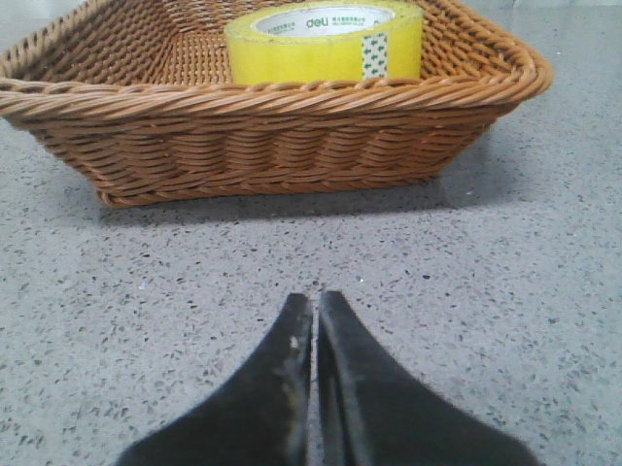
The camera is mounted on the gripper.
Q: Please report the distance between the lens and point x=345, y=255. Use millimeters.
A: about 204 millimeters
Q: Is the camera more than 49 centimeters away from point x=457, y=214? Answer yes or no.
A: no
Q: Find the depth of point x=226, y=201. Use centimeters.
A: about 23.8 centimeters
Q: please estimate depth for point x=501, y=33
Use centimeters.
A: about 24.7 centimeters
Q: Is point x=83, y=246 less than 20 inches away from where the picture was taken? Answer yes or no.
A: yes
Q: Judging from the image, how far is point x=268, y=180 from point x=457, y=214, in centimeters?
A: about 9.1 centimeters
